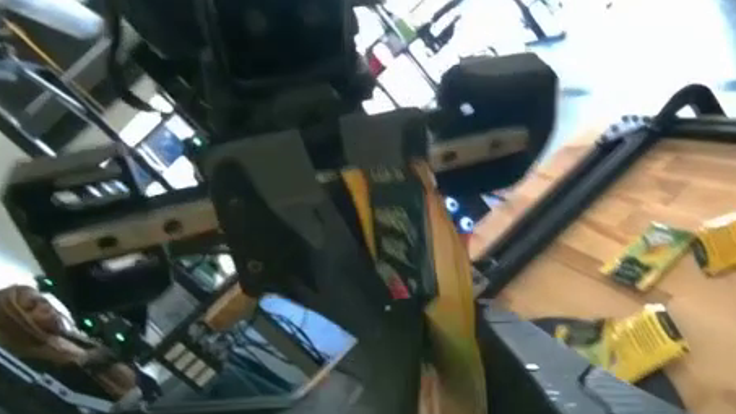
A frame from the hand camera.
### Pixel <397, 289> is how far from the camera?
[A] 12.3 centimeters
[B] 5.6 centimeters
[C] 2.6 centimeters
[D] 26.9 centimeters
A

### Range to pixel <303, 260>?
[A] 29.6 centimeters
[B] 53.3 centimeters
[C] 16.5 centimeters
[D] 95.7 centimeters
C

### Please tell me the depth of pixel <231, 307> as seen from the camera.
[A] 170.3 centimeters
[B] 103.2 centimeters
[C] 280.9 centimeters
A

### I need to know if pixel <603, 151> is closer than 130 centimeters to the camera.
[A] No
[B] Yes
B

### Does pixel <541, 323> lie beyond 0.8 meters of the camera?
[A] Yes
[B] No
B

